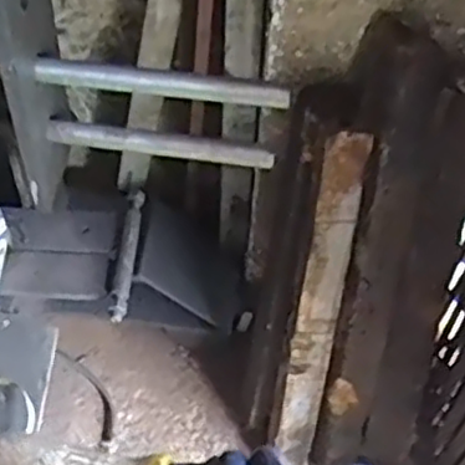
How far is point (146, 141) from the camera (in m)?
0.88
